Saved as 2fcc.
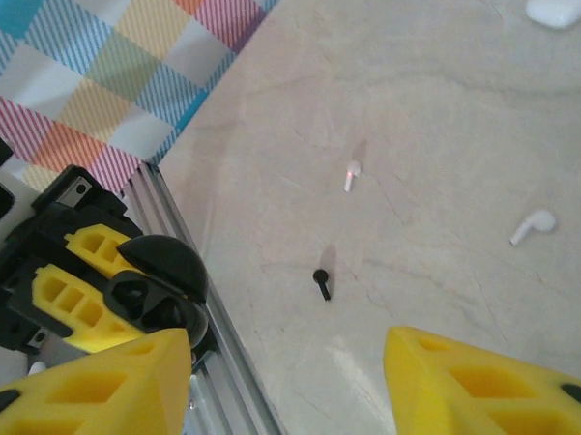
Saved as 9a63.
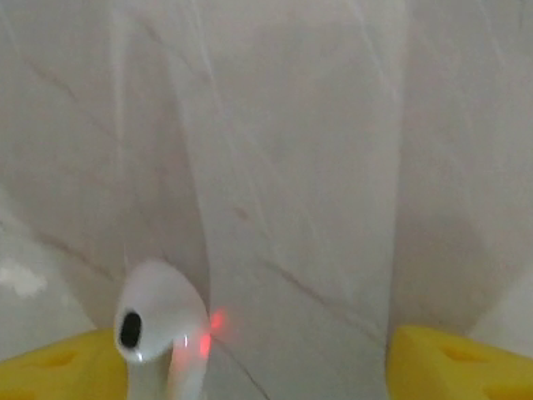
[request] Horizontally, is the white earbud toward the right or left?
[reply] left
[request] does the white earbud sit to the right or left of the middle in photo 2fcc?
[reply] right
